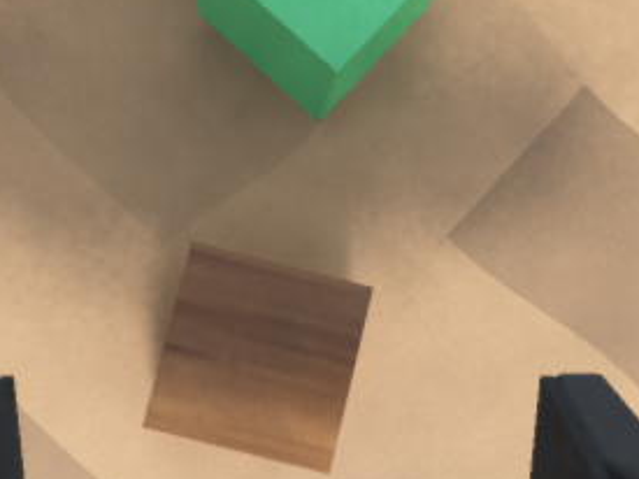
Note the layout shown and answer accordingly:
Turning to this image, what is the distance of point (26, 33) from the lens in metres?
0.201

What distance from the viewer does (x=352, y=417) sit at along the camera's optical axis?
0.197 metres

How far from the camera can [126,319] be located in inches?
7.68

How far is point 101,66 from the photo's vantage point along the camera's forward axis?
0.662 feet

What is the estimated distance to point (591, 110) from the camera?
21.0 centimetres

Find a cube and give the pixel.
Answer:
(259, 356)

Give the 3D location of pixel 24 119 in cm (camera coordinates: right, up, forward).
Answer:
(-6.1, 2.5, 19.9)

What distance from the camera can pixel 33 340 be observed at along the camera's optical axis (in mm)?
193

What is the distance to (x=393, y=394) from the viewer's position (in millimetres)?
198

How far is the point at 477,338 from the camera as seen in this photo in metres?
0.201
